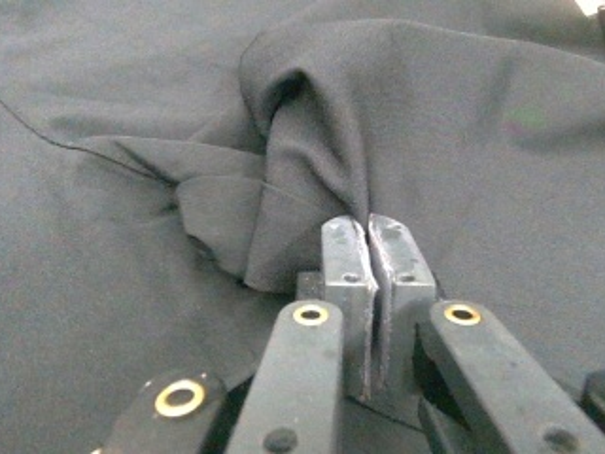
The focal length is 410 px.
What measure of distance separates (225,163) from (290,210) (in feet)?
0.10

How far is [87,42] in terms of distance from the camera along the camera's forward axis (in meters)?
0.17

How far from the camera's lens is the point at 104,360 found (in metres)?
0.11

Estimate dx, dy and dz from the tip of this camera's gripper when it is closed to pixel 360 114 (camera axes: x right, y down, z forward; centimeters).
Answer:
(0.3, -4.1, 1.2)

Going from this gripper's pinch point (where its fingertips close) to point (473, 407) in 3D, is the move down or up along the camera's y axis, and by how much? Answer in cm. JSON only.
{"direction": "down", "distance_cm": 1.8}

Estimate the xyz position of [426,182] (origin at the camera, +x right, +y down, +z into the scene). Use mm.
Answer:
(42, -15, 137)

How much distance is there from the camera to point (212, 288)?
0.329ft

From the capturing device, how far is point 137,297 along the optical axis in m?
0.12

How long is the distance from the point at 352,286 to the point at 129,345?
69mm

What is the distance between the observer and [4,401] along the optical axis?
102 mm

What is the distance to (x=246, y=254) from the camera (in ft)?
0.35

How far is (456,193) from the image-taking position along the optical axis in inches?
5.51

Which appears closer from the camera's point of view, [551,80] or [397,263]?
[397,263]

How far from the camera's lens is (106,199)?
0.13 metres

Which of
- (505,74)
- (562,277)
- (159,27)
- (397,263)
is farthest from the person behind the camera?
(159,27)

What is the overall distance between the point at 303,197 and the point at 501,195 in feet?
0.27

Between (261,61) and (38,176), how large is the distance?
83 millimetres

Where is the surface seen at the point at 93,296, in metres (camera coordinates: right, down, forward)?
(-0.059, 0.020, 0.118)

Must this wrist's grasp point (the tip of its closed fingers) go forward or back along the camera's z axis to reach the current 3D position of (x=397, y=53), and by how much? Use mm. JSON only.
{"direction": "forward", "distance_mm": 29}

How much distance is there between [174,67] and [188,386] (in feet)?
0.49

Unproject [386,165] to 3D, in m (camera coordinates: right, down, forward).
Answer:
(0.027, -0.020, 0.130)

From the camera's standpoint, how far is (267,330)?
97 millimetres

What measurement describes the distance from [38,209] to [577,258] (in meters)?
0.17

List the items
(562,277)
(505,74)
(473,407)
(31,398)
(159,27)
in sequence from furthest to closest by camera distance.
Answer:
(159,27)
(505,74)
(562,277)
(31,398)
(473,407)

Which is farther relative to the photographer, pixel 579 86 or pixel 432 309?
pixel 579 86

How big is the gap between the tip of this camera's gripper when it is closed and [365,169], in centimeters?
2.3

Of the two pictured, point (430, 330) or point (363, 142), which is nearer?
point (430, 330)
